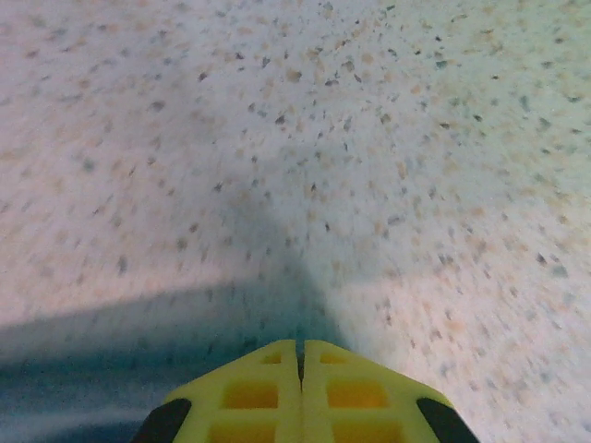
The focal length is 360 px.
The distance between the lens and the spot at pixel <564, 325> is 11.4 centimetres.
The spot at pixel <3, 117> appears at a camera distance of 10.6 centimetres.
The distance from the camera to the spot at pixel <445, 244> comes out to 11.1 centimetres.
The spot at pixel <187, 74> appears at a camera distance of 10.4 centimetres.
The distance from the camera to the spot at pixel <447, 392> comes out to 11.8 centimetres.
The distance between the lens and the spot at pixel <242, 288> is 11.3 centimetres.
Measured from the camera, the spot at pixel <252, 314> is 11.4 centimetres away.
